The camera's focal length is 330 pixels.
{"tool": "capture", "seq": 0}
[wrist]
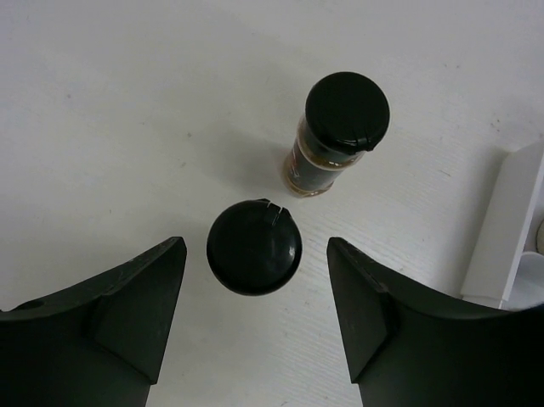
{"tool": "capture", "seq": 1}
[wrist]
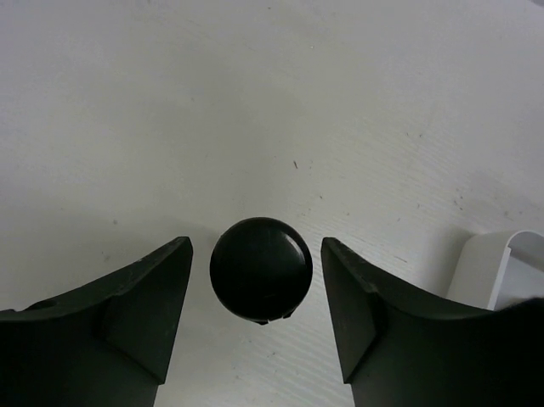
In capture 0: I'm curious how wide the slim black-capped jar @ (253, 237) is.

Looks like 4.1 centimetres.

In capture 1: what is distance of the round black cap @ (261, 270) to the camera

Roughly 12.8 centimetres from the viewpoint.

